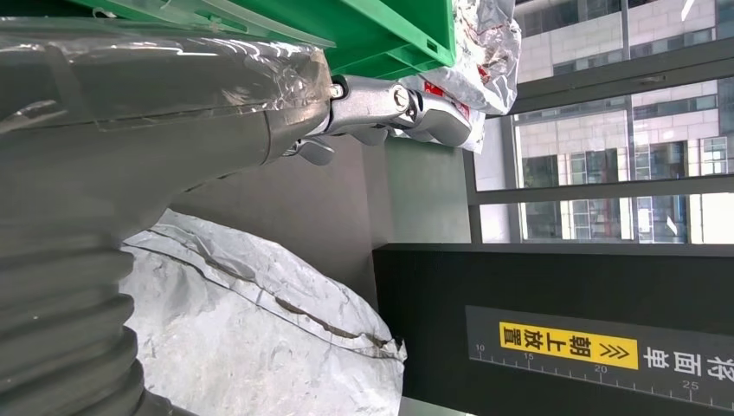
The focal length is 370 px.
1. What is the distance between the camera and point (394, 330), in cm? No need to be exact. Digits only.
35
